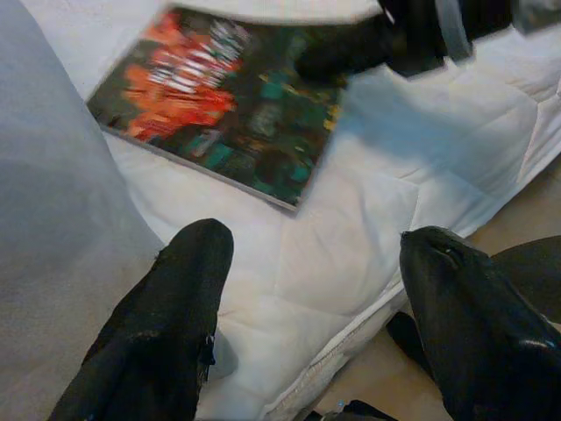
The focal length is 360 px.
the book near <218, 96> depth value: 285 mm
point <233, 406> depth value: 205 mm
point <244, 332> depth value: 214 mm
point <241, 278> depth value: 223 mm
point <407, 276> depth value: 100 mm
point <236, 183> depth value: 248 mm
